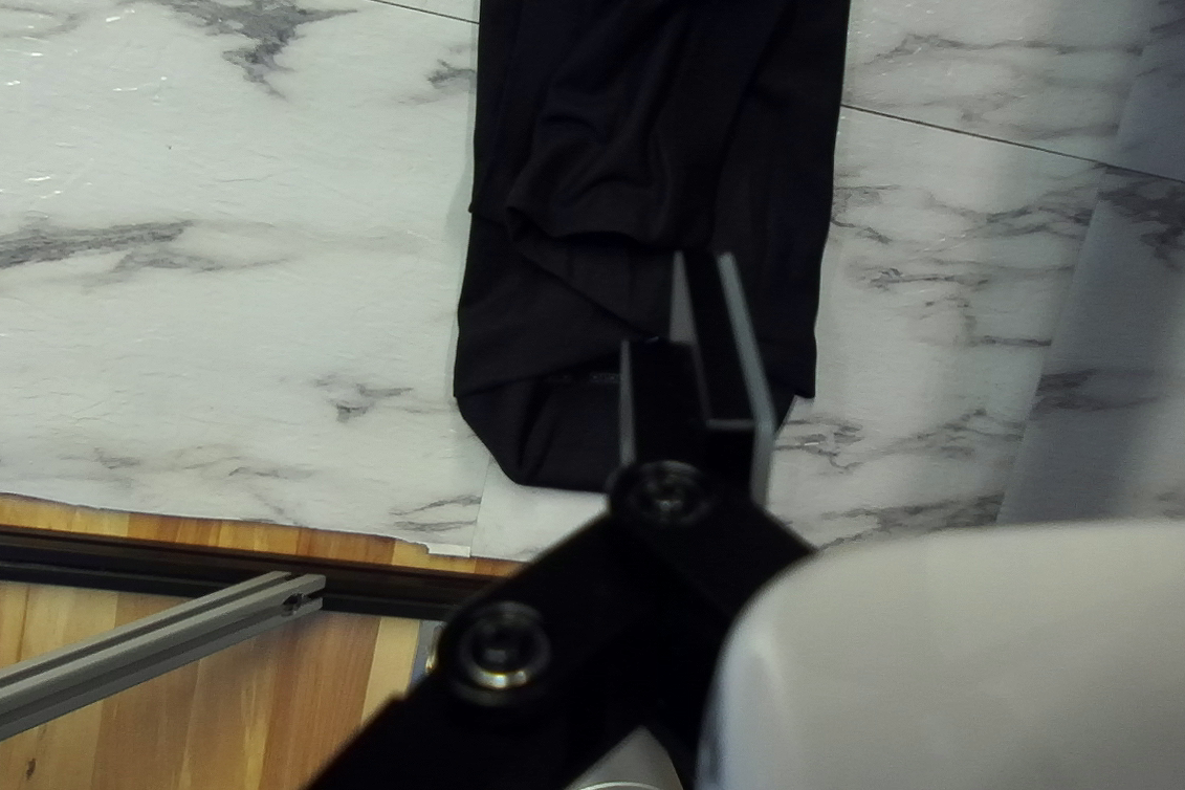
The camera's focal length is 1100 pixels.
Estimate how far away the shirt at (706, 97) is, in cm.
56.1
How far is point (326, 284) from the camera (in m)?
0.549
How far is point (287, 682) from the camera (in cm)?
60.2
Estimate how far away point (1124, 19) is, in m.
0.595
